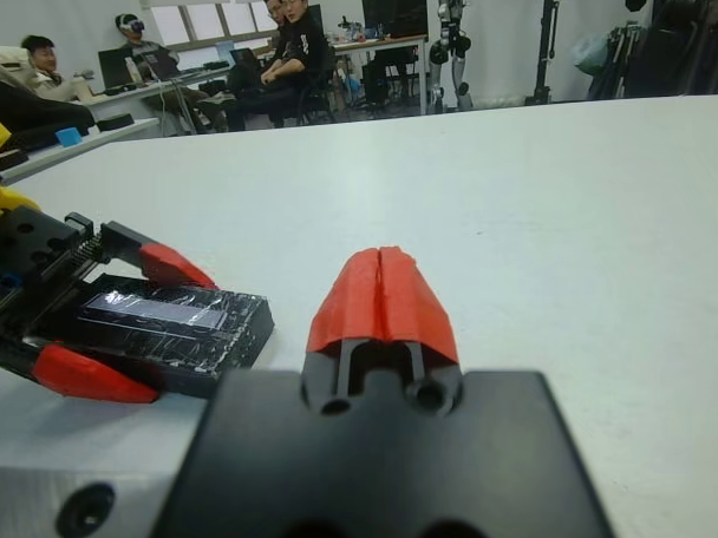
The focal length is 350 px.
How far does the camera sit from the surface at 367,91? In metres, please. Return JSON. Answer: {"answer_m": 3.155}
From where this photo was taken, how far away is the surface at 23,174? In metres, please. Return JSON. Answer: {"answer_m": 0.787}
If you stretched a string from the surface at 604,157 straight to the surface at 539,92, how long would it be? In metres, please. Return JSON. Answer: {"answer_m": 2.478}
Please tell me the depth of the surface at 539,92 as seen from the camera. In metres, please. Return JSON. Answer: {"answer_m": 2.377}
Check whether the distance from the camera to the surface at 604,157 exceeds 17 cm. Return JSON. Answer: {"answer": true}
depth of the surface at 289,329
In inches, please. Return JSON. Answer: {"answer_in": 8.2}
